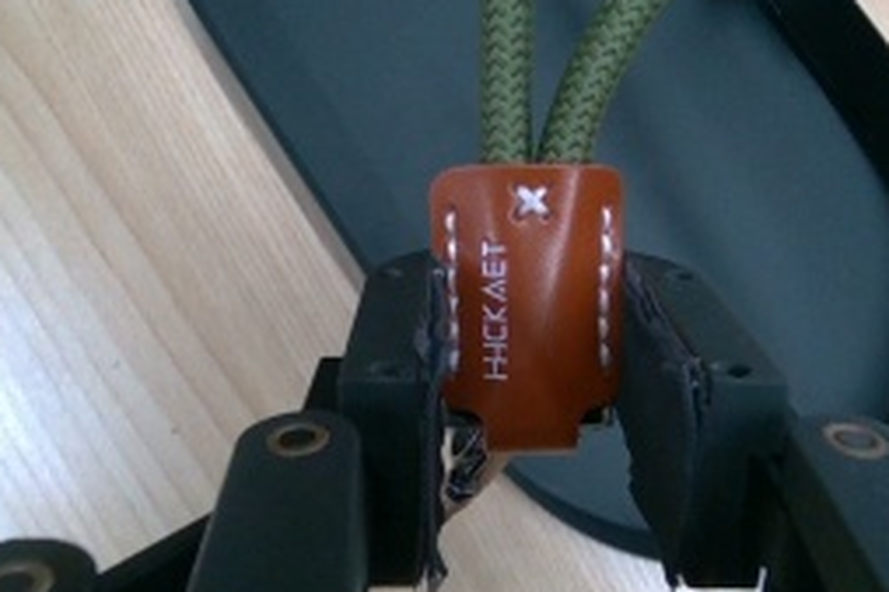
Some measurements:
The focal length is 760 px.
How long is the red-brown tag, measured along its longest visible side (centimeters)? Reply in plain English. Around 4 cm, longest side.
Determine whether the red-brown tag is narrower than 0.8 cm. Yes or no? No
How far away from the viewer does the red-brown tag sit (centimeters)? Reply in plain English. It's about 9 cm away.
